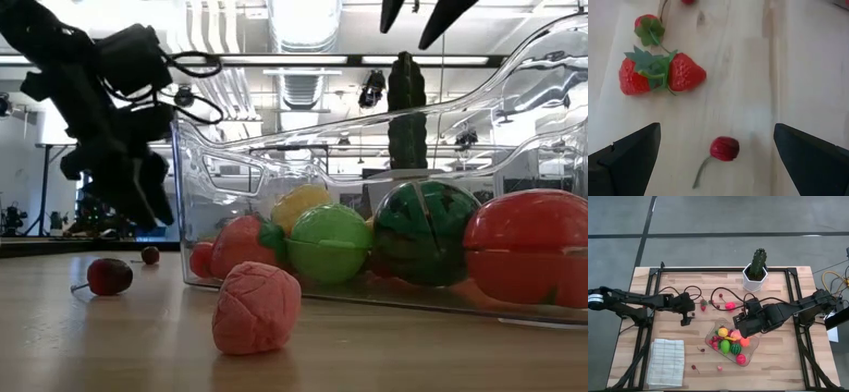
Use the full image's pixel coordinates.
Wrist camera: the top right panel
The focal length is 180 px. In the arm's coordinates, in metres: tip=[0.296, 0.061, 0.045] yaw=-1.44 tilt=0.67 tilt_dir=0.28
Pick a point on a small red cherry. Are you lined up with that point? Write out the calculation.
Small red cherry: at (724, 148)
Where the gripper would land, going straight down: (720, 136)
Error right in the picture ≈ 0.004 m
Error up in the picture ≈ -0.010 m
Picture right, in the arm's axes = (cos(yaw), sin(yaw)) = (cos(-1.44), sin(-1.44)) = (0.130, -0.991)
Picture up, in the arm's axes = (-sin(yaw), cos(yaw)) = (0.991, 0.130)
Move = error right · picture right + error up · picture up = 0.004 · (0.130, -0.991) + (-0.010) · (0.991, 0.130) = (-0.009, -0.005) m
New position = tip + move = (0.296, 0.061) + (-0.009, -0.005) = (0.287, 0.056) m
Length of the move = √((-0.009)² + (-0.005)²) = 0.010 m
Lined up (within 0.02 m)? 0.010 < 0.02, so yes
